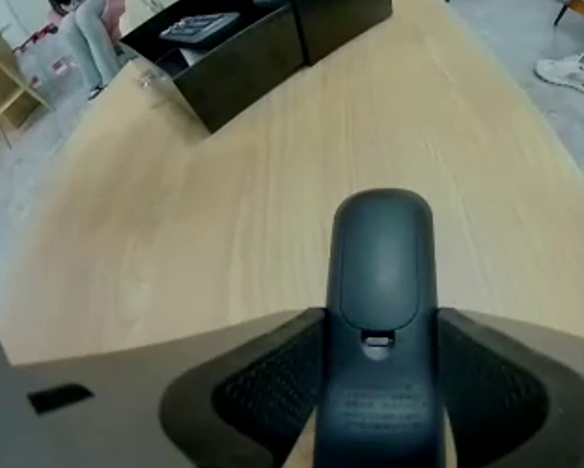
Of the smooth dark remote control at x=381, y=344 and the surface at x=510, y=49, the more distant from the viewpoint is the surface at x=510, y=49.
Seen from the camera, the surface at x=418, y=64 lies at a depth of 20 cm.
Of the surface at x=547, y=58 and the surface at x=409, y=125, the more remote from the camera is the surface at x=547, y=58.
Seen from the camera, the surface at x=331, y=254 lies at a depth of 12 cm.
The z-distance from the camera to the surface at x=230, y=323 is 15 cm.
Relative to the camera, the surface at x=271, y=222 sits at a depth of 17 cm.
